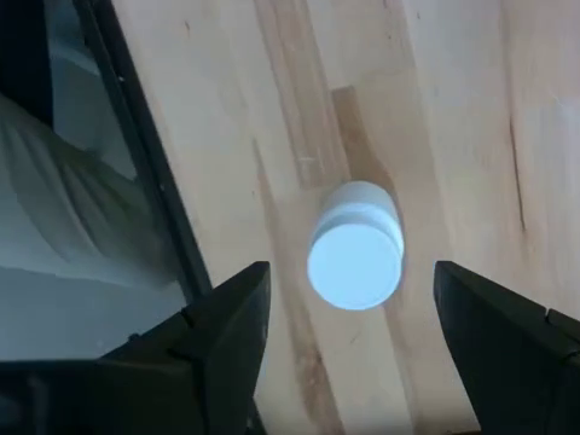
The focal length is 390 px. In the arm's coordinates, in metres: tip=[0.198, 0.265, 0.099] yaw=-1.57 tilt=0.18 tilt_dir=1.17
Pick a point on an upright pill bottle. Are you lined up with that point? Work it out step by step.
Upright pill bottle: at (354, 247)
Where the gripper would land: (370, 236)
Error right in the picture ≈ -0.006 m
Error up in the picture ≈ -0.004 m
Picture right, in the arm's axes = (cos(yaw), sin(yaw)) = (cos(-1.57), sin(-1.57)) = (0.001, -1.000)
Picture up, in the arm's axes = (-sin(yaw), cos(yaw)) = (1.000, 0.001)
Move = error right · picture right + error up · picture up = -0.006 · (0.001, -1.000) + (-0.004) · (1.000, 0.001) = (-0.004, 0.006) m
New position = tip + move = (0.198, 0.265) + (-0.004, 0.006) = (0.194, 0.271) m
Distance to move = √((-0.004)² + 0.006²) = 0.007 m
Lined up (within 0.02 m)? 0.007 < 0.02, so yes
